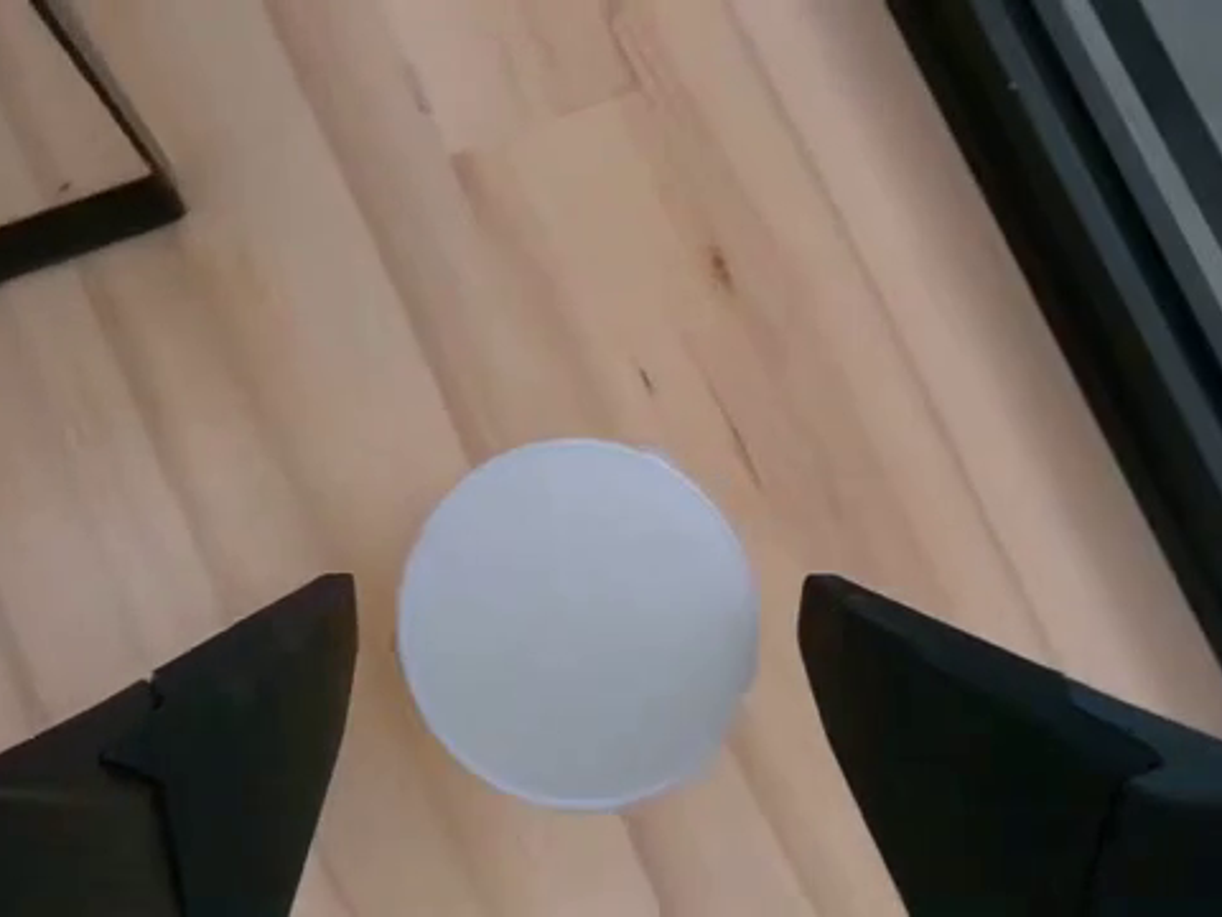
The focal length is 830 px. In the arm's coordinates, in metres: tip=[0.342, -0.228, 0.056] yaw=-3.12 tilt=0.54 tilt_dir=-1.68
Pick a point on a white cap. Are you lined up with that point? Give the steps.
White cap: at (576, 594)
Where the gripper would land: (591, 605)
Offset right in the picture ≈ -0.002 m
Offset up in the picture ≈ 0.001 m
Picture right, in the arm's axes = (cos(yaw), sin(yaw)) = (cos(-3.12), sin(-3.12)) = (-1.000, -0.022)
Picture up, in the arm's axes = (-sin(yaw), cos(yaw)) = (0.022, -1.000)
Move = offset right × picture right + offset up × picture up = -0.002 × (-1.000, -0.022) + 0.001 × (0.022, -1.000) = (0.002, -0.001) m
New position = tip + move = (0.342, -0.228) + (0.002, -0.001) = (0.344, -0.229) m
Length of the move = √(0.002² + (-0.001)²) = 0.002 m
Lined up (within 0.02 m)? 0.002 < 0.02, so yes
